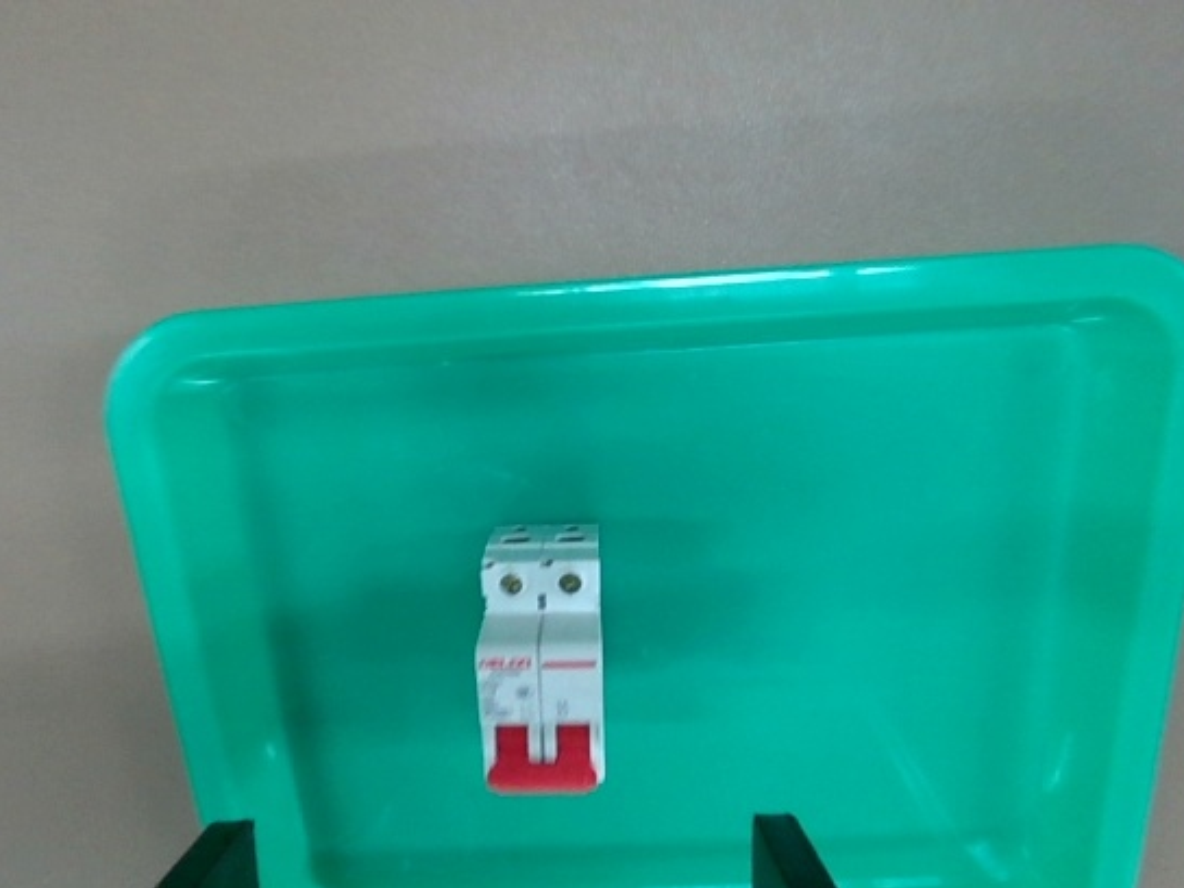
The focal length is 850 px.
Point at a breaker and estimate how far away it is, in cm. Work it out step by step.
Location: (543, 621)
Edge pixels: (536, 528), (541, 793)
Apparent size = √((541 - 536)² + (793 - 528)²) = 265 px
True size ≈ 8.2 cm
Depth = focal length · true size / apparent size = 850 · 8.2 / 265 = 26.3 cm
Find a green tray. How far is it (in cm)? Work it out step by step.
Location: (891, 490)
Edge pixels: (167, 672), (1183, 605)
Apparent size = √((1183 - 167)² + (672 - 605)²) = 1018 px
True size ≈ 32.5 cm
Depth = focal length · true size / apparent size = 850 · 32.5 / 1018 = 27.1 cm
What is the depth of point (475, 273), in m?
0.264
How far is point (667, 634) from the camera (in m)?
0.298
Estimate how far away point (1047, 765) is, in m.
0.303
